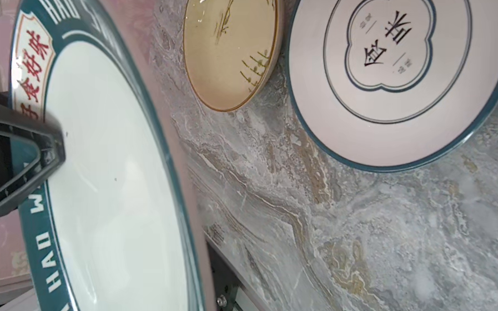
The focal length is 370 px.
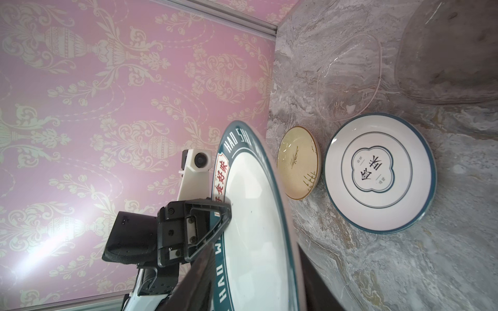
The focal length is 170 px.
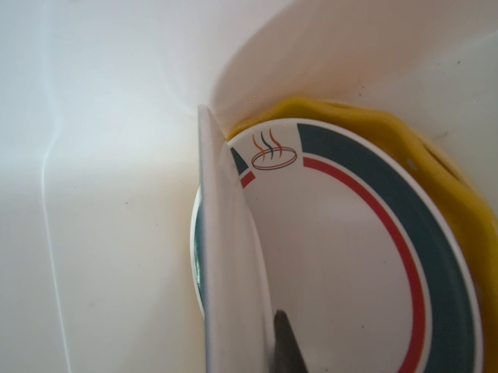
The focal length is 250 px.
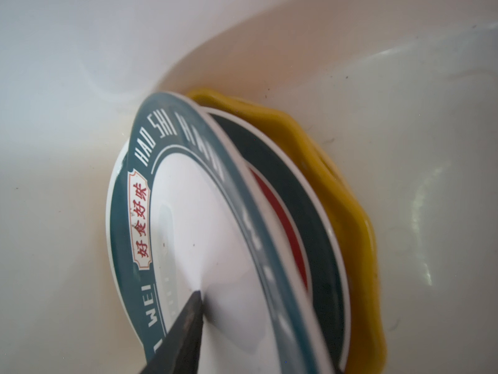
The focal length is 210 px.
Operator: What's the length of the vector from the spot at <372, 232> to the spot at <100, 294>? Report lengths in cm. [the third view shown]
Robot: 18 cm
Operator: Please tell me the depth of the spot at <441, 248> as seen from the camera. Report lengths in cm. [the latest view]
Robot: 11 cm
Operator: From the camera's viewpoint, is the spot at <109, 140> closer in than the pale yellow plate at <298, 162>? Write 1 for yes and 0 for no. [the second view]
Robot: 0
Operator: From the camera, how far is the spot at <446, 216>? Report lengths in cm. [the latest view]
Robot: 11 cm
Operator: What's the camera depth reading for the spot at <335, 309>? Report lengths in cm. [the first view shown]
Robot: 37 cm
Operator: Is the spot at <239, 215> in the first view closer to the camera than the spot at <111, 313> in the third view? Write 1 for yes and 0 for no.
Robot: 0
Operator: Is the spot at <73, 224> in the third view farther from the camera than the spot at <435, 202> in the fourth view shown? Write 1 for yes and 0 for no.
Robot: 1
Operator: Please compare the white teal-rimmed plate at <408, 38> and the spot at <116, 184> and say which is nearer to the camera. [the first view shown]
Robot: the spot at <116, 184>
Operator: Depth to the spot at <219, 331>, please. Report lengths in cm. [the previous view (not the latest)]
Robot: 8 cm
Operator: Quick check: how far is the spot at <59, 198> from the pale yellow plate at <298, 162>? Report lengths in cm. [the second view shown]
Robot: 77 cm
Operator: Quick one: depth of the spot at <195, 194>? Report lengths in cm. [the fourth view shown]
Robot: 10 cm
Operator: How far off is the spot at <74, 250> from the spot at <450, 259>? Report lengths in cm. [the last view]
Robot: 24 cm
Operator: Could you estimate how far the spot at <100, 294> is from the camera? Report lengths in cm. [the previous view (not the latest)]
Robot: 18 cm
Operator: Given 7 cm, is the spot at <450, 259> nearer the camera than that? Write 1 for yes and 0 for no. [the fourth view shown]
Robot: 0
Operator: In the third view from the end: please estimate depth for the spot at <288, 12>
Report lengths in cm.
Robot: 60 cm
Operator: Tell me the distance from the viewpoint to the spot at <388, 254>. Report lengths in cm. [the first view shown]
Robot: 32 cm
